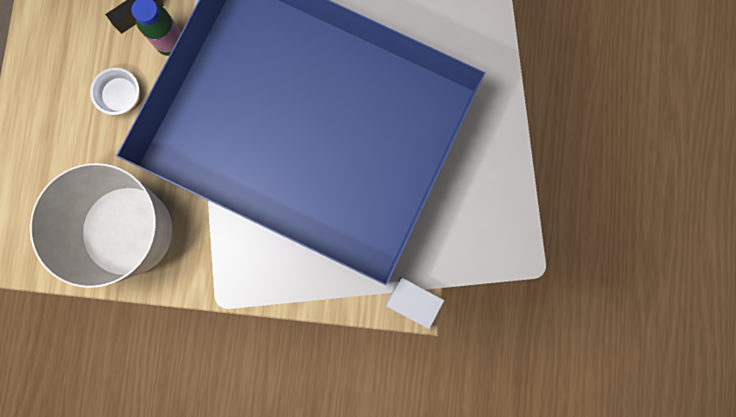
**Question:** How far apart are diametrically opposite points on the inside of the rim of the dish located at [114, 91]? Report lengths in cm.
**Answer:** 6 cm.

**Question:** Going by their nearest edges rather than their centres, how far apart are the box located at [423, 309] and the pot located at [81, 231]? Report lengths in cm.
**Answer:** 29 cm.

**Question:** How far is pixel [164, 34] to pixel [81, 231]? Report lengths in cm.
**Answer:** 28 cm.

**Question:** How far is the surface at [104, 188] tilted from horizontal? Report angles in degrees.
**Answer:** 82 deg.

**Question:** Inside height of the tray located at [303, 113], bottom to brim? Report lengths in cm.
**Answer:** 7 cm.

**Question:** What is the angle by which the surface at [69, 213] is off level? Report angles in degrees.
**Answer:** 83 deg.

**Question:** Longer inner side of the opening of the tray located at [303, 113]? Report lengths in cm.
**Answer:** 36 cm.

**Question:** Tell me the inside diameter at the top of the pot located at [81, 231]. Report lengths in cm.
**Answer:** 14 cm.

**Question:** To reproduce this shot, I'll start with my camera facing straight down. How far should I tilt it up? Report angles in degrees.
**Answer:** 6 deg.

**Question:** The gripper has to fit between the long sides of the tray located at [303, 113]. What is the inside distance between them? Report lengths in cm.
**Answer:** 29 cm.

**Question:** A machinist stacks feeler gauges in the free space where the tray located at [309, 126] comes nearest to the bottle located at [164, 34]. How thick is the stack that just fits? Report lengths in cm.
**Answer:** 2 cm.

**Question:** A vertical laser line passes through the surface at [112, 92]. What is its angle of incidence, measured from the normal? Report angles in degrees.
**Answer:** 0 deg.

